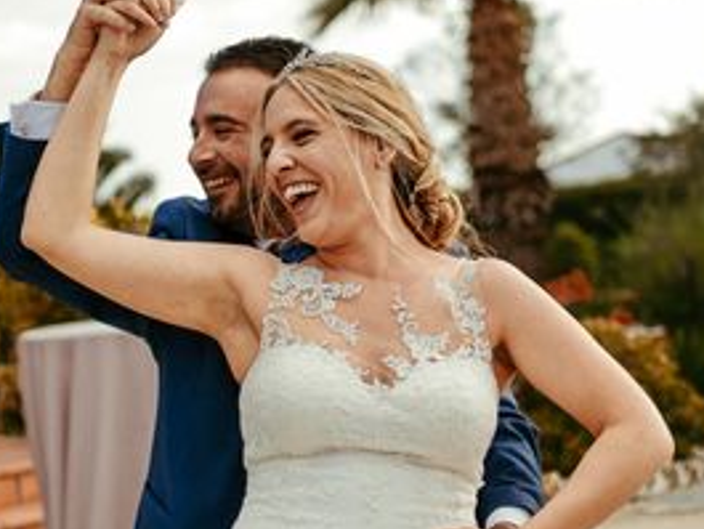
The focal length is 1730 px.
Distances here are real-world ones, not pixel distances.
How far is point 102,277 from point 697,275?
13.6 meters

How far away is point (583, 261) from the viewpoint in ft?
69.9

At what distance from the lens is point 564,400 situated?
90.3 inches

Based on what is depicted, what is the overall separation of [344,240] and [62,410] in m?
3.82

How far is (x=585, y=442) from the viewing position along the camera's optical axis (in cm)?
954

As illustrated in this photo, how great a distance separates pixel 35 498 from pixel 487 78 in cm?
1076

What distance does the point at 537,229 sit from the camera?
1875 cm

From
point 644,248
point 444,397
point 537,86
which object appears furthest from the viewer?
point 537,86

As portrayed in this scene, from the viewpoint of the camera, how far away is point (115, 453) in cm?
584

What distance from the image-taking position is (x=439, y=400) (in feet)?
7.28

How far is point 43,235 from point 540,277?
654 inches

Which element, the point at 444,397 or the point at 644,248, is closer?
the point at 444,397

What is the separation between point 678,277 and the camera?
50.8ft

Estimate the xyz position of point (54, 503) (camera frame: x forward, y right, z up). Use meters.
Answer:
(6.04, -1.04, -0.84)

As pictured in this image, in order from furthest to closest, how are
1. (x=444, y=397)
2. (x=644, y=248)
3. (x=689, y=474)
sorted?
(x=644, y=248), (x=689, y=474), (x=444, y=397)

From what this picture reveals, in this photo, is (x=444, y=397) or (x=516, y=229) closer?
(x=444, y=397)

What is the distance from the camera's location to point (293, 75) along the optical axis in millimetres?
2317

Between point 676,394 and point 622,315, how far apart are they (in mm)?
4421

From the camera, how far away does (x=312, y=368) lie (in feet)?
7.33

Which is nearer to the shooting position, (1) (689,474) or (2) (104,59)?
(2) (104,59)

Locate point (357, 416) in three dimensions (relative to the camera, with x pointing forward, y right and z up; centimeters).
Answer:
(221, 1, -19)

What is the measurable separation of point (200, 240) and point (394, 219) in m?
0.34

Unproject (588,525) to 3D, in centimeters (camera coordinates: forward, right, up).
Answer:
(222, 31, -34)
